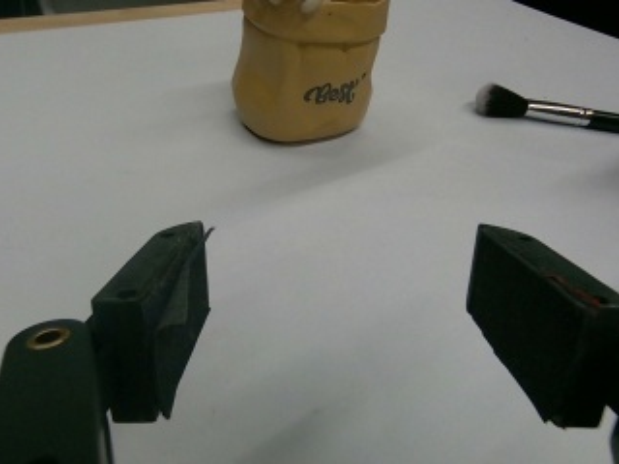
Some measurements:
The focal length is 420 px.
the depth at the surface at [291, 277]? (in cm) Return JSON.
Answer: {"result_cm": 17.4}
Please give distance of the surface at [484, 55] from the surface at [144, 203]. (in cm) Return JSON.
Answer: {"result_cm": 35.0}
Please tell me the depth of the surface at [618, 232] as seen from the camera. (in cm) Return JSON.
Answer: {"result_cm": 22.3}
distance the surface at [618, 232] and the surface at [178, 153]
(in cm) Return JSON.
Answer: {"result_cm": 23.8}
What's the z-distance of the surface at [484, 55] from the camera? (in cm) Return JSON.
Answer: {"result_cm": 39.6}
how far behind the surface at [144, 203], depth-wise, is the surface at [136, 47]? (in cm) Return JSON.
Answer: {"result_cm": 12.8}
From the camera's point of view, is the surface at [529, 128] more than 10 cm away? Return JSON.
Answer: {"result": true}
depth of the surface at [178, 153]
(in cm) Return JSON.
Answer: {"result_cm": 22.8}
